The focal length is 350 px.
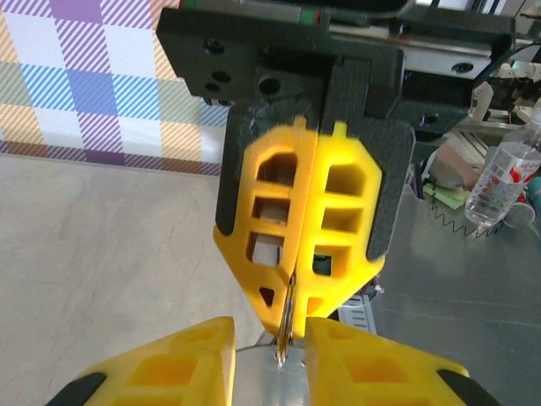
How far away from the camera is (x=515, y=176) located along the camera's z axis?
0.60m

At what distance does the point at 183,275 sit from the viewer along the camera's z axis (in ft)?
1.66

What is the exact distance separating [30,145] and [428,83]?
0.89m

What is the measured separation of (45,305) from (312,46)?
1.615ft

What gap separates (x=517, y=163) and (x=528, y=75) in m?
0.63

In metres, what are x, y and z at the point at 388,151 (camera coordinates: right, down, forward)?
(0.032, -0.014, 0.095)

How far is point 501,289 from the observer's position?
0.55 metres

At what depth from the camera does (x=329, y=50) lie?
0.10 meters

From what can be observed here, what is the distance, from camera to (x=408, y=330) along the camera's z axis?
473 mm

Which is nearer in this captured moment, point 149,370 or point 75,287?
point 149,370

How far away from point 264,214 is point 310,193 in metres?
0.02

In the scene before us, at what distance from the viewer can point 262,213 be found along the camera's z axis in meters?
0.10

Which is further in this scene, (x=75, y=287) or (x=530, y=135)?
(x=530, y=135)

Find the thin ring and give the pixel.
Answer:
(287,332)

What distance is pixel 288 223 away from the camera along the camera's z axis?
9.8cm

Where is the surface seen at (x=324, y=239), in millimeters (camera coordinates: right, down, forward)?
(15, 10, 98)

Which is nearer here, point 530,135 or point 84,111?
point 530,135

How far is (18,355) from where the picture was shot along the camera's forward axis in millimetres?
387
